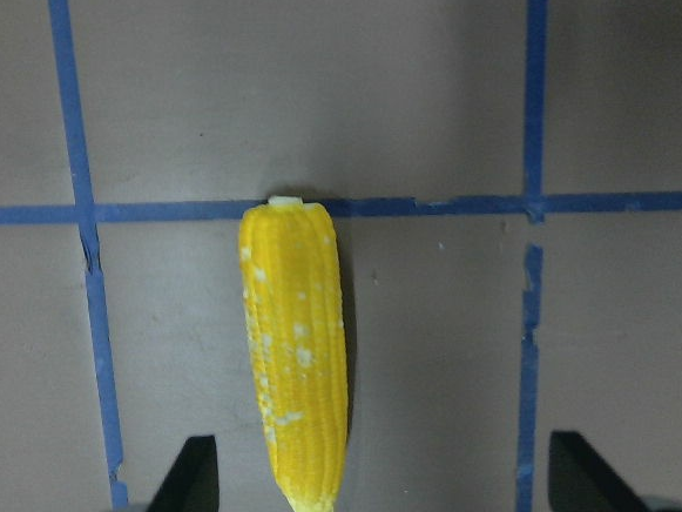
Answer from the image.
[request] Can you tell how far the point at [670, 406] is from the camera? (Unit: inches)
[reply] I'd estimate 11.4 in.
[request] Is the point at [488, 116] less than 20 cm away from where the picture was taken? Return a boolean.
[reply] false
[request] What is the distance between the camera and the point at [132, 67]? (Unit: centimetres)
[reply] Depth: 25.0 cm.
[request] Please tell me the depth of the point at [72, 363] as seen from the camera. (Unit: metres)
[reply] Estimated at 0.284 m.
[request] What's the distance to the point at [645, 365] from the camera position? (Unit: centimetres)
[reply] About 28.4 cm from the camera.
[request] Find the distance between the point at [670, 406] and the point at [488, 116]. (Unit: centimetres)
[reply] 18.3 cm or so.
